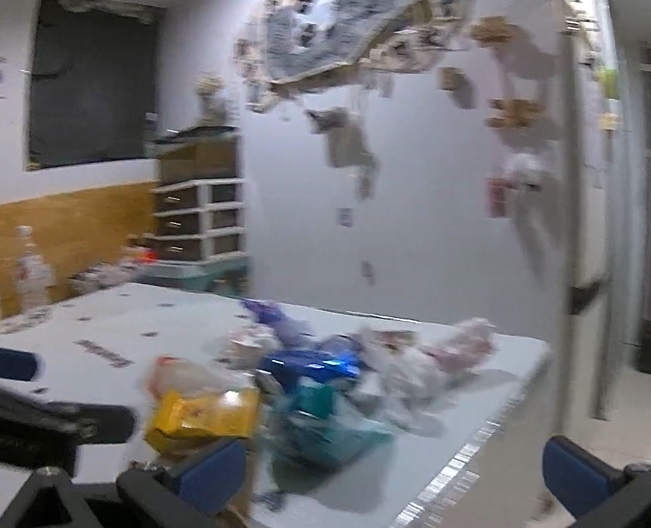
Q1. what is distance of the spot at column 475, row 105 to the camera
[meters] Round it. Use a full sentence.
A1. Relative to the camera, the spot at column 475, row 105 sits at a depth of 1.10 m.

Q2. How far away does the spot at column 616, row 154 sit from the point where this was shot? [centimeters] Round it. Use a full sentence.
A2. The spot at column 616, row 154 sits 137 cm from the camera.

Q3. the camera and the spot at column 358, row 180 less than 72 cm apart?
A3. No

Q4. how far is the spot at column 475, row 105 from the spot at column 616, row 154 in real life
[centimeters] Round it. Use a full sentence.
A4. The vector from the spot at column 616, row 154 to the spot at column 475, row 105 has a length of 69 cm.

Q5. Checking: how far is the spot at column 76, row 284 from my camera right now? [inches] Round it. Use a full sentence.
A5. The spot at column 76, row 284 sits 64 in from the camera.

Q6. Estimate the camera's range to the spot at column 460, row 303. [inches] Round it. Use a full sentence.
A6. The range from the camera to the spot at column 460, row 303 is 48 in.

